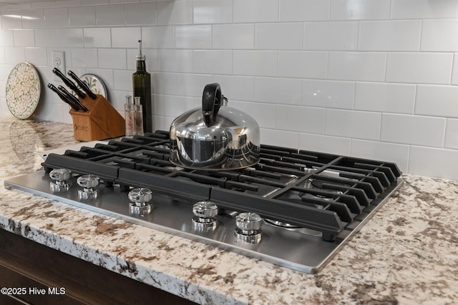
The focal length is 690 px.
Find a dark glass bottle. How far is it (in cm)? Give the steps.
Pixel: (143, 89)
Edges: (138, 41), (148, 131)
Size in pixels = √((148 - 138)² + (131 - 41)²) = 91 px
Physical size ≈ 29.7 cm
Distance from the camera = focal length × physical size / size in pixels = 690 × 29.7 / 91 = 225.2 cm
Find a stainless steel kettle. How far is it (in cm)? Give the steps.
Pixel: (214, 136)
Edges: (170, 133), (259, 138)
Size in pixels = √((259 - 170)² + (138 - 133)²) = 89 px
Physical size ≈ 22.2 cm
Distance from the camera = focal length × physical size / size in pixels = 690 × 22.2 / 89 = 172.1 cm
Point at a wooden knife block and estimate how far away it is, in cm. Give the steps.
Pixel: (97, 121)
Edges: (71, 116), (125, 123)
Size in pixels = √((125 - 71)² + (123 - 116)²) = 54 px
Physical size ≈ 17.5 cm
Distance from the camera = focal length × physical size / size in pixels = 690 × 17.5 / 54 = 223.6 cm
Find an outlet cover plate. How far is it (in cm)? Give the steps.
Pixel: (59, 62)
Edges: (58, 51), (59, 81)
Size in pixels = √((59 - 58)² + (81 - 51)²) = 30 px
Physical size ≈ 11.2 cm
Distance from the camera = focal length × physical size / size in pixels = 690 × 11.2 / 30 = 257.6 cm
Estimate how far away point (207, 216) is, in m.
1.493
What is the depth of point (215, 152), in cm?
170.6
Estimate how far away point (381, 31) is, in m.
1.844
